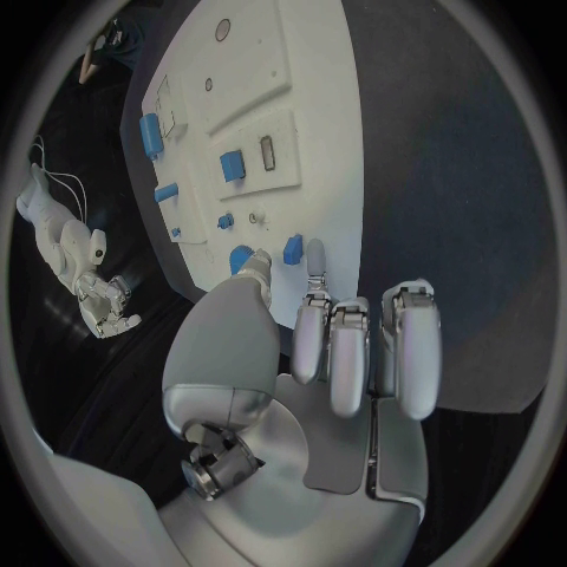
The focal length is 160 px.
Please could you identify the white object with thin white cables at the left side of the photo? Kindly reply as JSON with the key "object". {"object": "robot hand and forearm"}
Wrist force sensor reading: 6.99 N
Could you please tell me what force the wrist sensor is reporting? The wrist force sensor is reporting 6.99 N.
Identify the one closer to the camera: the board at (319,142) or the spot at pixel (287,186). Tell me briefly. The board at (319,142), by the look of it.
What's the z-distance of the spot at pixel (275,161) from the camera, in centimeters? A rough figure will do. Tell me briefly. Roughly 12 centimeters from the viewpoint.
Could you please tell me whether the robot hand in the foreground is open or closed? It is open.
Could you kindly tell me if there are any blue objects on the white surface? Yes, there are.
